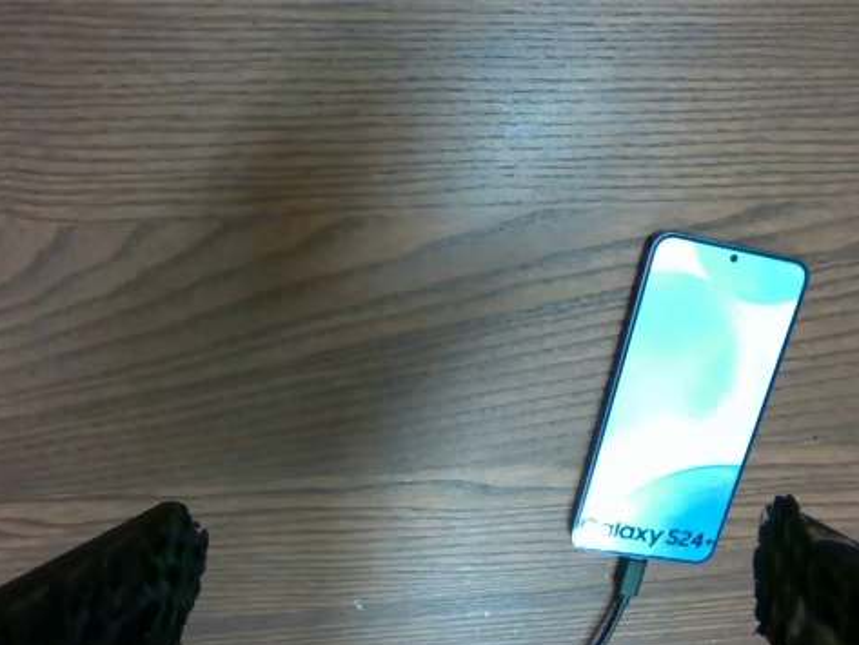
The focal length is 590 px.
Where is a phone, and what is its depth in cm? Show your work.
Position in the image: (692, 400)
Edge pixels: (643, 557), (732, 245)
Size in pixels = sqrt((732 - 643)^2 + (557 - 245)^2) = 324 px
Physical size ≈ 15.8 cm
Distance from the camera = focal length * physical size / size in pixels = 590 * 15.8 / 324 = 28.8 cm
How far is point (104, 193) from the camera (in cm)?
23.5
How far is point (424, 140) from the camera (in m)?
0.241
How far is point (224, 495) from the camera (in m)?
0.274
